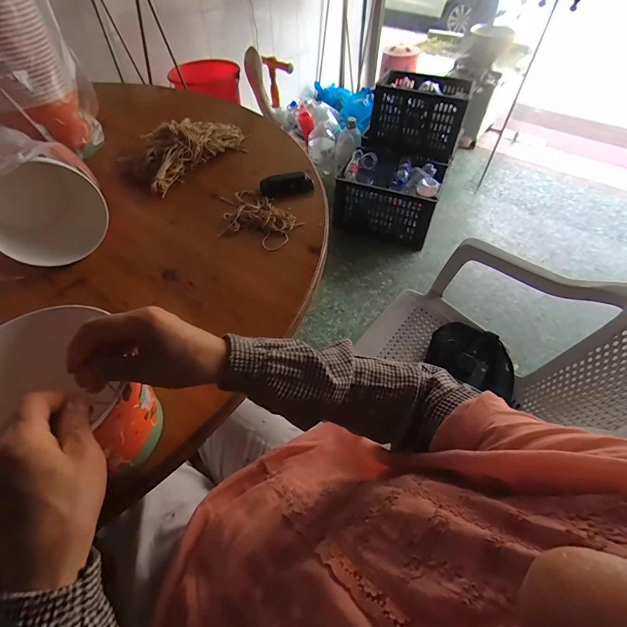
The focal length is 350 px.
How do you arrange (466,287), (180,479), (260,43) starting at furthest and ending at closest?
(260,43), (466,287), (180,479)

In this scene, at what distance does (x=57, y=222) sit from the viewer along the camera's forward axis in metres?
0.606

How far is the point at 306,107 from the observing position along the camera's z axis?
2059 millimetres

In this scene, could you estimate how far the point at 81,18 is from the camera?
1.250m

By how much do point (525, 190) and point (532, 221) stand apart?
0.940 ft

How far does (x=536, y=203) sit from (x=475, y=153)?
0.513 meters

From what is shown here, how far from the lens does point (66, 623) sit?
0.191 metres

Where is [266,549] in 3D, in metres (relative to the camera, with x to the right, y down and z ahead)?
(-0.046, 0.231, 0.338)

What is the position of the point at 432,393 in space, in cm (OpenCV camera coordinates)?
(12.0, 8.1, 35.0)

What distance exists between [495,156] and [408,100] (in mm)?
983

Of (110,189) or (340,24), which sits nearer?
(110,189)

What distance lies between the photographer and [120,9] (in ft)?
4.191

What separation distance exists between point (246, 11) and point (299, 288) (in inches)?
81.01

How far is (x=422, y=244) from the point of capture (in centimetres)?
172.7

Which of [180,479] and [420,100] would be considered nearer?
[180,479]

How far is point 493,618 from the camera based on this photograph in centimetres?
18.6

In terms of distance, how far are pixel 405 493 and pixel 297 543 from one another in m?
0.122

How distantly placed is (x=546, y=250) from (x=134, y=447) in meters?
1.986

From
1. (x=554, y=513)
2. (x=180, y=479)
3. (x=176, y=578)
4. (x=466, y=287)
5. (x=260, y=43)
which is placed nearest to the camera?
(x=554, y=513)

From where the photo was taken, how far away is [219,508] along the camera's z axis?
0.478m

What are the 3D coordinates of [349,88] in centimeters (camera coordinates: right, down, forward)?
(26.1, -161.5, 247.3)

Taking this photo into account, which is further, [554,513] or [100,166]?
[100,166]

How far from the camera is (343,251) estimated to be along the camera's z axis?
179.3cm
